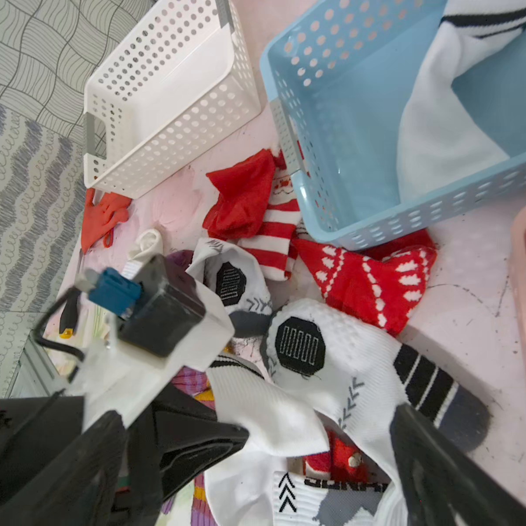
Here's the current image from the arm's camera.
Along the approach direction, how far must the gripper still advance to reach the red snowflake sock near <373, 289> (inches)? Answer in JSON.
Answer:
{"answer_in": 6.3}
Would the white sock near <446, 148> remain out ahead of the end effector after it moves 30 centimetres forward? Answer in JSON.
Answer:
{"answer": false}
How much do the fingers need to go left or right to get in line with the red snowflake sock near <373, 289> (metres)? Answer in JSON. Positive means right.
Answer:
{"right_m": 0.104}
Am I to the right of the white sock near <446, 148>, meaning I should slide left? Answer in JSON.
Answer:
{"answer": false}
